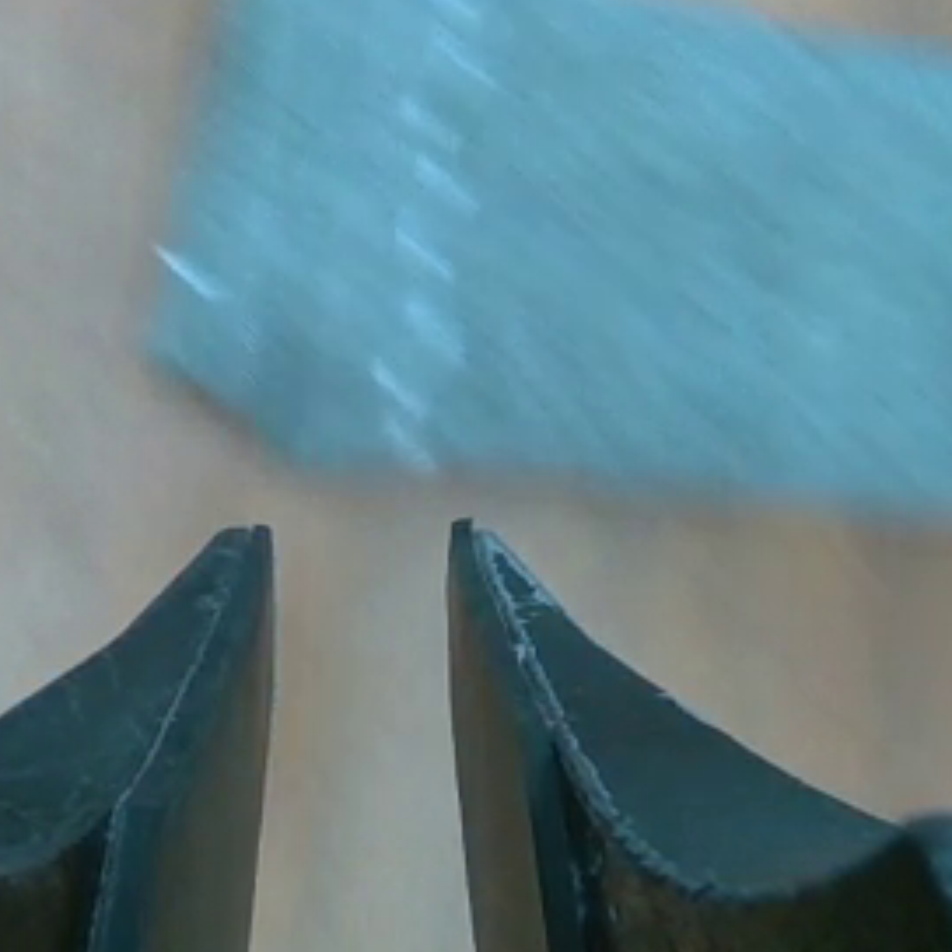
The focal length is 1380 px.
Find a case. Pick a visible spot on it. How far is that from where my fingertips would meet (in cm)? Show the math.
Where the fingertips would meet: pixel (354, 558), depth ~ 14.9 cm
Case: pixel (726, 271), depth ~ 23.3 cm
Forward = object depth - fingertip depth = 23.3 - 14.9 = 8.4 cm
Right of the fingertips ~ 6.2 cm
Down from the fingertips ~ -3.8 cm
Distance = sqrt(forward**2 + right**2 + down**2) = sqrt(8.4**2 + 6.2**2 + (-3.8)**2) = 11.1 cm
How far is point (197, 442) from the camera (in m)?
0.249
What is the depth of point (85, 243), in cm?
25.0
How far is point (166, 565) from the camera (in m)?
0.246
